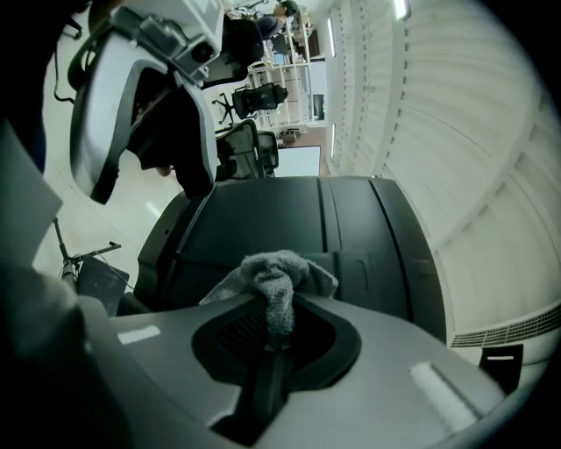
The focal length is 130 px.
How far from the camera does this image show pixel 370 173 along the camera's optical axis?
2288mm

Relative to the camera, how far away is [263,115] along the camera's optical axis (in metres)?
3.515

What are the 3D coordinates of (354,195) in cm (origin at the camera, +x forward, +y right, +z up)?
(28.2, 17.1, 6.6)

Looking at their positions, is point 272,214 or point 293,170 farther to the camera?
point 293,170

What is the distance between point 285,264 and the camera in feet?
0.323

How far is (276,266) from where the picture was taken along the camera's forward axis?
9.8 cm

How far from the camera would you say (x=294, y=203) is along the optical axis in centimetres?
28.9

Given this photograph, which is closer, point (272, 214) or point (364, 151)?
point (272, 214)

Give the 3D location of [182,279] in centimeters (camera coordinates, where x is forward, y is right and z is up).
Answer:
(21.9, -19.9, -11.1)

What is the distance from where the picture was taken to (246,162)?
3.362ft

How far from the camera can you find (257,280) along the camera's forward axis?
97 millimetres

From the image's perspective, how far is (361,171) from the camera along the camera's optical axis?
9.162 ft

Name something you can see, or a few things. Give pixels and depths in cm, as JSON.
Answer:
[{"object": "cloth", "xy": [276, 272], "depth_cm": 9.5}]

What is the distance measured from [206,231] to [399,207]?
46.7cm

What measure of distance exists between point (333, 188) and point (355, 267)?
0.764 feet

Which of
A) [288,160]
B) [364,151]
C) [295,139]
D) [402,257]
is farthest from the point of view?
[295,139]

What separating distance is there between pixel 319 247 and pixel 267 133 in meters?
0.980

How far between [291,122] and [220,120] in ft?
9.584
